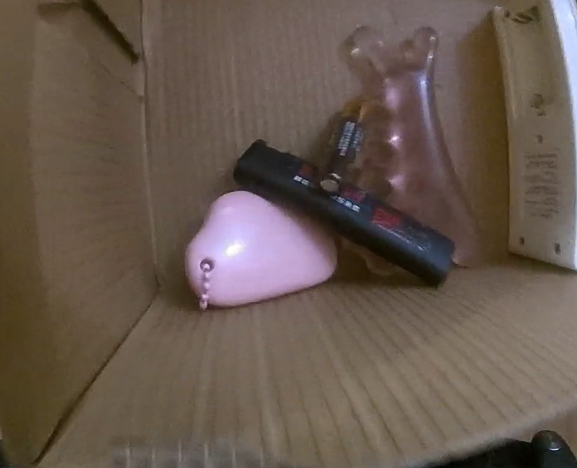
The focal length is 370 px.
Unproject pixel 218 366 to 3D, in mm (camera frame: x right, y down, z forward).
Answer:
(-15, 28, 74)

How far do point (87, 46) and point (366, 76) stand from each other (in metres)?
0.101

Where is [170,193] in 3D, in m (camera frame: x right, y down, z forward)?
(-0.043, -0.015, 0.130)

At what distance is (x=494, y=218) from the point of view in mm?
144

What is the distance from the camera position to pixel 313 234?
0.405ft

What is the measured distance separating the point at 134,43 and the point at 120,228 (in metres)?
0.071

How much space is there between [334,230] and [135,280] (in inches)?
2.54

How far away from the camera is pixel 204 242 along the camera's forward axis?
11.0cm

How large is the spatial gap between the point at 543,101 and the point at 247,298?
0.140m

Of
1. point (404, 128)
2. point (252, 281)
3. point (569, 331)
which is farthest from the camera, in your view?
point (404, 128)

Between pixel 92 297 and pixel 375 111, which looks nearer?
pixel 92 297

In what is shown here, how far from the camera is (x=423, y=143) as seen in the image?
135 mm

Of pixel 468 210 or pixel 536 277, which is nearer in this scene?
pixel 536 277

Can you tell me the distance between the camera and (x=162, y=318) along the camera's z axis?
10.4 centimetres

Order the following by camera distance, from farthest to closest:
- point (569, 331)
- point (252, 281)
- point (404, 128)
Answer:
1. point (404, 128)
2. point (252, 281)
3. point (569, 331)

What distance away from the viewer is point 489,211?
0.472ft

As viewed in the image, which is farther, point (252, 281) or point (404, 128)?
point (404, 128)

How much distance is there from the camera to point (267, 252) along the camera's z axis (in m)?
0.116

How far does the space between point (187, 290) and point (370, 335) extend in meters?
0.070

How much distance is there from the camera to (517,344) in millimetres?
72

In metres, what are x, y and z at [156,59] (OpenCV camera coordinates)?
(-0.050, -0.068, 0.126)

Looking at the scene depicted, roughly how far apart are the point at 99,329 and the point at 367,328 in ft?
0.214

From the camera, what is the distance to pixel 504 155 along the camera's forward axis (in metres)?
0.145
